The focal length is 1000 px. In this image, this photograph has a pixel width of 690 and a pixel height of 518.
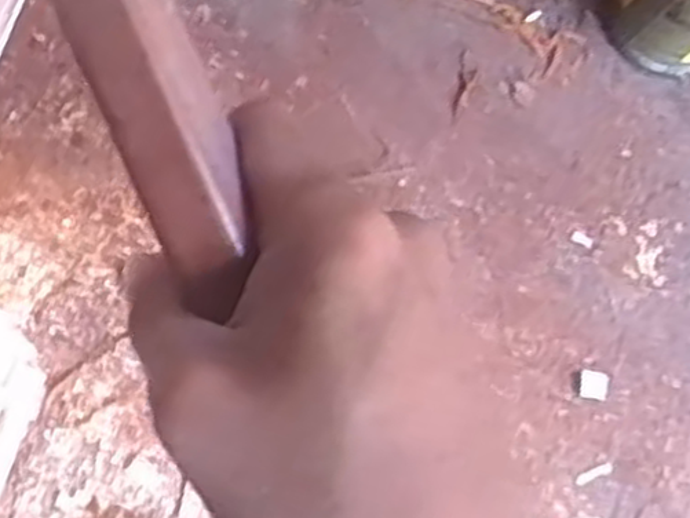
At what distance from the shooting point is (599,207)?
4.743 feet

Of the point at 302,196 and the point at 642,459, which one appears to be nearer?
the point at 302,196

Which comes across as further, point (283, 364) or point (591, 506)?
point (591, 506)

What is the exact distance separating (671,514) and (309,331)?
1.266m

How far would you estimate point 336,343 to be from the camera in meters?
0.213

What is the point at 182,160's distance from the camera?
0.756ft

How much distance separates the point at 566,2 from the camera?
1509 mm

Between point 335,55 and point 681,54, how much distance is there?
47.3 cm

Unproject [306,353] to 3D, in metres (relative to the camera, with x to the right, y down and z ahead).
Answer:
(-0.008, 0.020, 0.213)

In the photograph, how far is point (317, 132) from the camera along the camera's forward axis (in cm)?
140.4

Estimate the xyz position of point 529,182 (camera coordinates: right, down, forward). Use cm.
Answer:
(24.8, -10.6, 143.0)

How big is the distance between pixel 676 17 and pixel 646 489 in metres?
0.611

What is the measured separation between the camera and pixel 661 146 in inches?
59.04

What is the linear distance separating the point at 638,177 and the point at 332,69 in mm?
450

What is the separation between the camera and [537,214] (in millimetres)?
1423

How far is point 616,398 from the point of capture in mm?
1383

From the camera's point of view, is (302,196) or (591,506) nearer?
(302,196)

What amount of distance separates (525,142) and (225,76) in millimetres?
427

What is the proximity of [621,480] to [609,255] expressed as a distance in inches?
11.69

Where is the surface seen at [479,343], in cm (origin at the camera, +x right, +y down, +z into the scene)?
(17.1, 11.0, 134.6)

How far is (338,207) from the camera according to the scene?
0.219m
